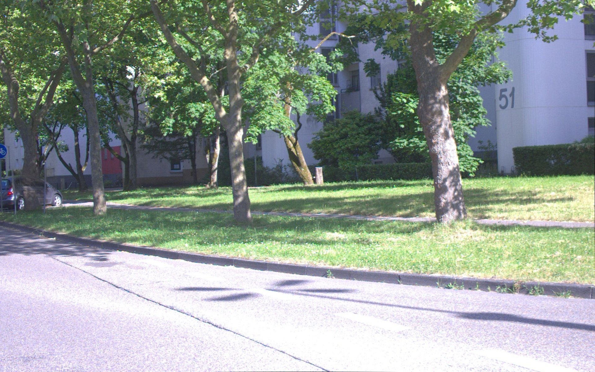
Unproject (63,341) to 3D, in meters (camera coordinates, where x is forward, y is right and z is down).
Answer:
(9.88, -2.16, 1.47)

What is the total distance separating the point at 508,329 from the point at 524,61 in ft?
113

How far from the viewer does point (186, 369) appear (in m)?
8.39

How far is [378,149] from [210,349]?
1736 inches

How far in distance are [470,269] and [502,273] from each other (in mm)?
513

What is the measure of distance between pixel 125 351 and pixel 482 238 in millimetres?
10828

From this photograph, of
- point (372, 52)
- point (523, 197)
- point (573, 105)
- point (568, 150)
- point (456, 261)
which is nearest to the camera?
point (456, 261)

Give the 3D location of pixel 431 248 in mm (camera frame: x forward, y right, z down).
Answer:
(17050, 2178, 1054)

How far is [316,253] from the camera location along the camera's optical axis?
16942 millimetres

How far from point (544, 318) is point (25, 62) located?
120 feet

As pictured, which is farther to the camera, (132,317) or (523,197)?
(523,197)

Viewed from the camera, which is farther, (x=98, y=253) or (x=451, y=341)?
(x=98, y=253)

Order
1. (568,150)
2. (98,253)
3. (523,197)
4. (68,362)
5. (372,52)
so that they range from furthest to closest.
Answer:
(372,52)
(568,150)
(523,197)
(98,253)
(68,362)

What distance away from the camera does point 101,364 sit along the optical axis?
8610mm

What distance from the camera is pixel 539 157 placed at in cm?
4138

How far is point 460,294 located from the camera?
12.9m

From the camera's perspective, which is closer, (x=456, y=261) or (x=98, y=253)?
(x=456, y=261)

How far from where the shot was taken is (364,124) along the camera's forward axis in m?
53.2

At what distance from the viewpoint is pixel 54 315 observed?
11.9 metres

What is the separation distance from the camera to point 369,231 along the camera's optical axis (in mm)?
21671

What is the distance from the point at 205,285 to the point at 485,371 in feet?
24.0

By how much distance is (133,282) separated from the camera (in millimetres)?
15397

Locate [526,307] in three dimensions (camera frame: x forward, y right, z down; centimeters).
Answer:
(1163, 253, 137)
